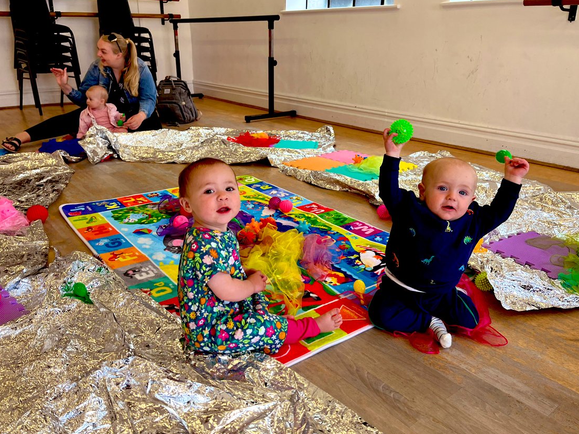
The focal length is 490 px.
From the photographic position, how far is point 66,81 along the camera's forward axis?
3.30m

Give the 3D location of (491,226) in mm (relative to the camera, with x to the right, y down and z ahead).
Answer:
(572, 27, 1376)

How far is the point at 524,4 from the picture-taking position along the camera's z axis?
2.86 meters

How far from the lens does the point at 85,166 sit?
304cm

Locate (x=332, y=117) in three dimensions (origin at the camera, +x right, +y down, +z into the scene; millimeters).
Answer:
(405, -937, 4591)

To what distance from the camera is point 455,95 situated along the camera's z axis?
3.60 meters

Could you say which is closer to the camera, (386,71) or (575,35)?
(575,35)

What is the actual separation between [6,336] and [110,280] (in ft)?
1.15

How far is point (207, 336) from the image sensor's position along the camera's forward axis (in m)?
1.19

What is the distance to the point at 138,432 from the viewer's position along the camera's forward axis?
0.96 m

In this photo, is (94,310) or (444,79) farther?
(444,79)

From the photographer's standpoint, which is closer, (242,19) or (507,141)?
(507,141)

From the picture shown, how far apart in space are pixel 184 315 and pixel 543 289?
3.84 ft

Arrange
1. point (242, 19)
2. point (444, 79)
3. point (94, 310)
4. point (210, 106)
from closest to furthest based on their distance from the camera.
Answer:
point (94, 310)
point (444, 79)
point (242, 19)
point (210, 106)

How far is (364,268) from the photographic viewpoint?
1760 millimetres

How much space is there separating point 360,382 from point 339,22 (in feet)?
12.4

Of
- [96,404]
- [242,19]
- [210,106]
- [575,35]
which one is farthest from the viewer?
[210,106]

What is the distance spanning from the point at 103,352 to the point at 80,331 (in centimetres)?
13

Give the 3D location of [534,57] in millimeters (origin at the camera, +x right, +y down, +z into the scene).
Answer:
(1573, -1024, 3126)

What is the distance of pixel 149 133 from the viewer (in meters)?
3.44

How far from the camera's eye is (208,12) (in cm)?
588

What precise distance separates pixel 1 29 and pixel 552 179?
5.21 metres

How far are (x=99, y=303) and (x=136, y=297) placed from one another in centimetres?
11
